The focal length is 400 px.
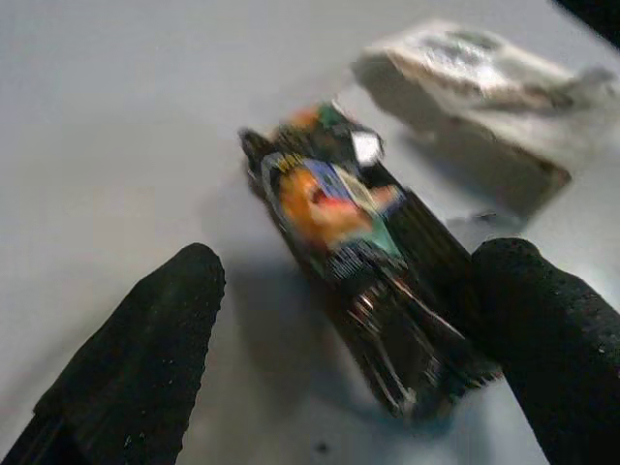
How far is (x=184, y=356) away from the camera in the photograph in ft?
0.247

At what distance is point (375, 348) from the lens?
98mm

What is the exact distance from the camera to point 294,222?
0.128 m

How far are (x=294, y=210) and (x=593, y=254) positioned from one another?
0.402 ft

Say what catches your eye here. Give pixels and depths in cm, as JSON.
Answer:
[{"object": "dark snack wrapper", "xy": [364, 242], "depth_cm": 11.4}]

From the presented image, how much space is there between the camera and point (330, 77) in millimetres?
223

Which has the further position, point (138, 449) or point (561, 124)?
point (561, 124)

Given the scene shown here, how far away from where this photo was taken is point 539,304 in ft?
0.237

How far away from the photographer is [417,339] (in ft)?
0.310

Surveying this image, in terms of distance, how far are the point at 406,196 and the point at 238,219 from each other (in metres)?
0.066

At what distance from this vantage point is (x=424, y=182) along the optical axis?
0.177 metres

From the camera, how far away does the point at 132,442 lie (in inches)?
2.34

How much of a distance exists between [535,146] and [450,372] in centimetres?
10.9

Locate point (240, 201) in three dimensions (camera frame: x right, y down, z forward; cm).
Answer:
(-2.9, -1.1, 16.1)

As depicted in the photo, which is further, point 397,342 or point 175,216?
point 175,216

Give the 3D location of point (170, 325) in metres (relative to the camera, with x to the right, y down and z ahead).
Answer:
(-0.026, 0.017, 0.071)

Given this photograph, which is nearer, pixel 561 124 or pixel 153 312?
pixel 153 312

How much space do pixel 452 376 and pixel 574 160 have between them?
0.366 ft
